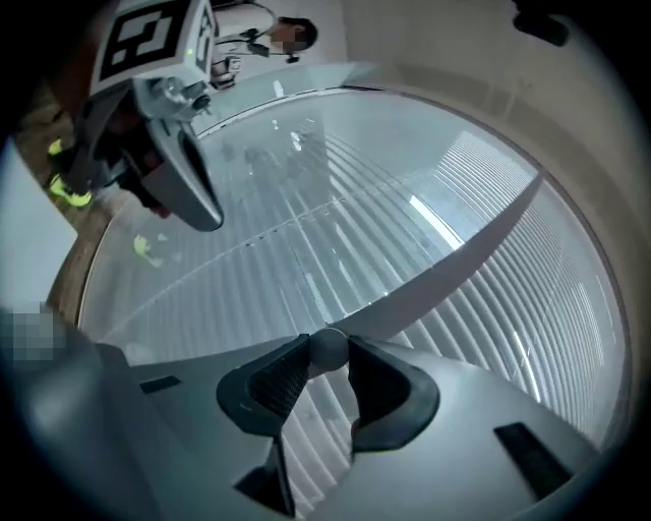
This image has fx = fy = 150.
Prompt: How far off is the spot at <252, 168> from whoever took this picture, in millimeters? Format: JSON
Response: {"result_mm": 296}

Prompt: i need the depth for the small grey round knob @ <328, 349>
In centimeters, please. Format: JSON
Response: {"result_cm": 10.2}

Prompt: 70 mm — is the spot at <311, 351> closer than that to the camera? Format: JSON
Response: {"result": false}

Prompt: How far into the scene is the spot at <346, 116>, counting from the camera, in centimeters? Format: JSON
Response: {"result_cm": 40.1}

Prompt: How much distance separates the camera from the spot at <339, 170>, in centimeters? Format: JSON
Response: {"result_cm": 25.4}

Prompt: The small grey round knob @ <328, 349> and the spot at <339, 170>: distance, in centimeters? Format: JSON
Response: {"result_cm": 27.3}

